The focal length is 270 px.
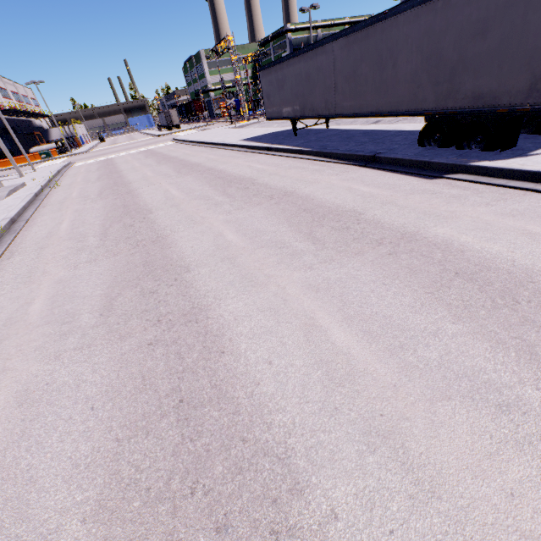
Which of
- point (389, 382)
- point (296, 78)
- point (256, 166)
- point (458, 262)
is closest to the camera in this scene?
point (389, 382)

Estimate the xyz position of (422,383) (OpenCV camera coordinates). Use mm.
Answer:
(1375, 1021, 2463)

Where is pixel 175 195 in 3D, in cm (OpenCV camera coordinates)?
(-348, -277, 993)

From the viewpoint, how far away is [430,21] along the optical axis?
7.18 meters

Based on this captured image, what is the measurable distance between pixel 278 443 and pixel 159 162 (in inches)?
769

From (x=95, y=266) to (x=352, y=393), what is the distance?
5778 millimetres

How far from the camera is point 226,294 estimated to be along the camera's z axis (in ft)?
13.6

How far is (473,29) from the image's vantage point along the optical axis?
253 inches

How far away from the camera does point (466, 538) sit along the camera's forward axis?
1.62 m

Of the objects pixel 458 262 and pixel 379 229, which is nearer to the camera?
pixel 458 262

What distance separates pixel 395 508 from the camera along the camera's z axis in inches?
70.3

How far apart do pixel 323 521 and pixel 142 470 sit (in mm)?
1482

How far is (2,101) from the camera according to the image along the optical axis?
5035cm

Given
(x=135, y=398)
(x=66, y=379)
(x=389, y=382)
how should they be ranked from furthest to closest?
(x=66, y=379)
(x=135, y=398)
(x=389, y=382)

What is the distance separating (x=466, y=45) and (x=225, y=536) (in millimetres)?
10150

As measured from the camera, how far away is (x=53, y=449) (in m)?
2.53

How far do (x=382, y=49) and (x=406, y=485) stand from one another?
37.0 ft

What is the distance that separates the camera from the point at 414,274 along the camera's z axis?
3.78 metres

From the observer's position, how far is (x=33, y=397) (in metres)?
3.09

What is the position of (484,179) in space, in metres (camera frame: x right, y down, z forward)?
(4.79, -2.05, 6.06)

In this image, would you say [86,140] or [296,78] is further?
[86,140]

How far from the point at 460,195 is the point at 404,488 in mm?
5847

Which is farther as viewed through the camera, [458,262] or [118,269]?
[118,269]
